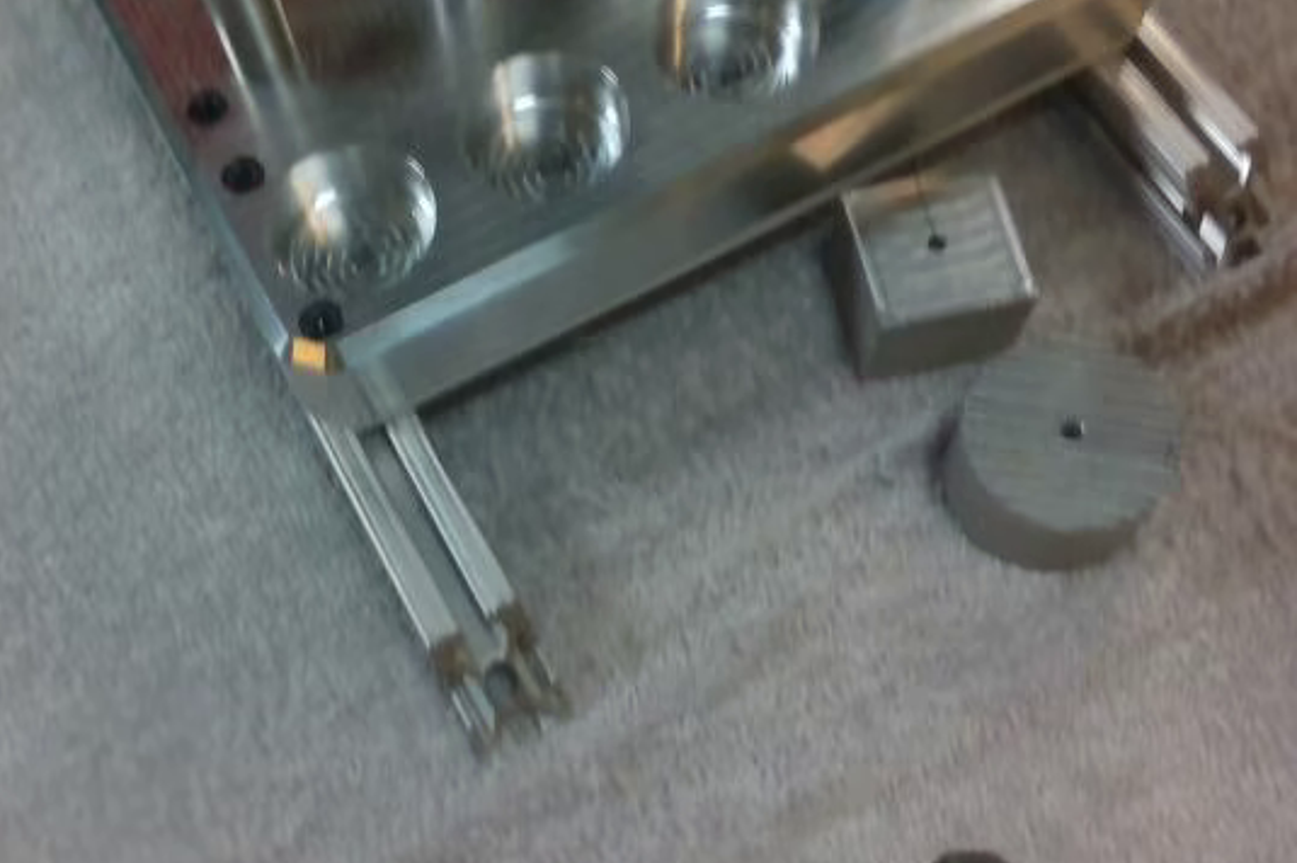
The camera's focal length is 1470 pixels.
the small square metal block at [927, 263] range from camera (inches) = 14
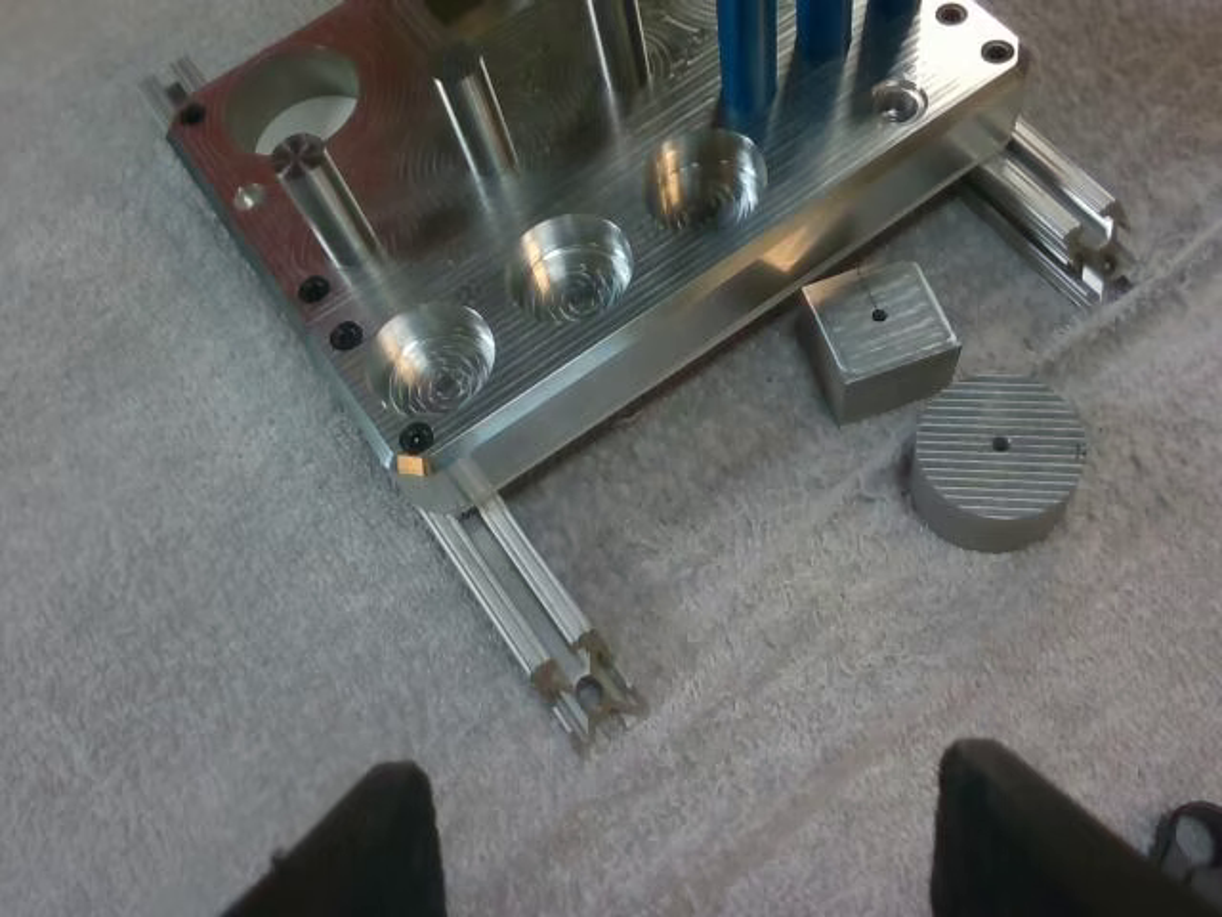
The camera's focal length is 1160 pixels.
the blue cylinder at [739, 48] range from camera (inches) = 14
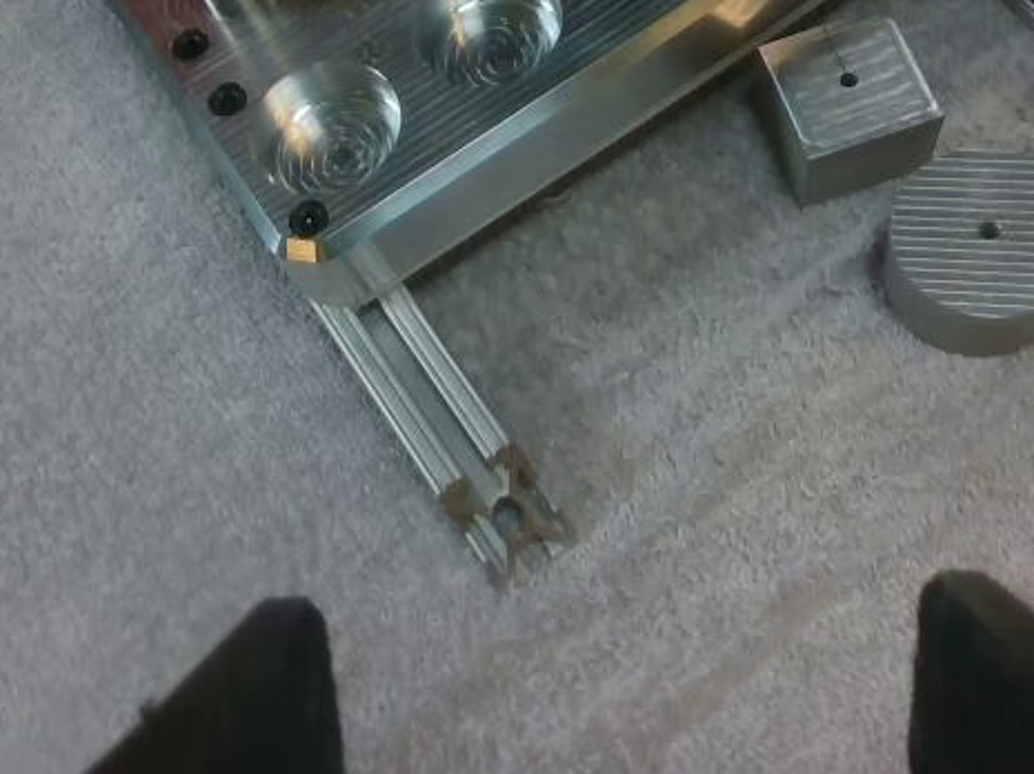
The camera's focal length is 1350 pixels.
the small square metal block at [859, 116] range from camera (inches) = 15
